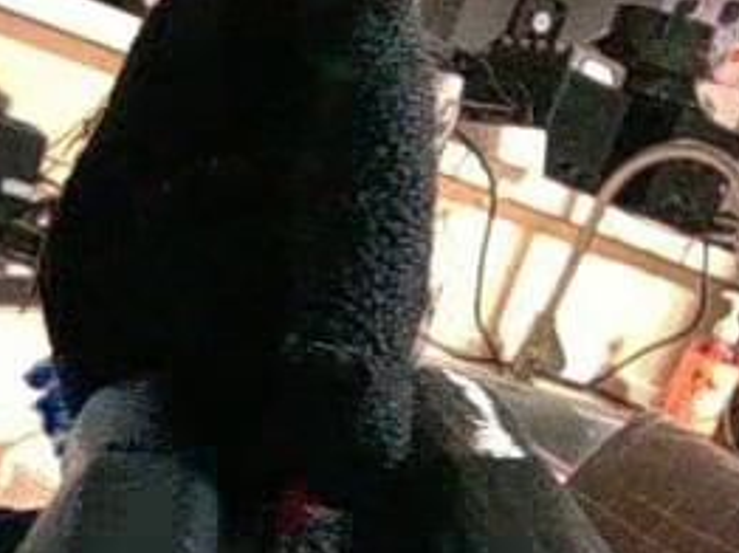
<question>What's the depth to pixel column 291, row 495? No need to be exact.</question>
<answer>around 8 cm</answer>
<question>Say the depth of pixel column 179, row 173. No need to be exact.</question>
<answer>around 9 cm</answer>
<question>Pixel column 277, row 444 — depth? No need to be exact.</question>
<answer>around 8 cm</answer>
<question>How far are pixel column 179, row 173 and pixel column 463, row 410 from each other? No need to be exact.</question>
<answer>around 3 cm</answer>
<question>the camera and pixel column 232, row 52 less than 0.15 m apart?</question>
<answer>yes</answer>
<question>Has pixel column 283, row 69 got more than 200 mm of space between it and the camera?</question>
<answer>no</answer>
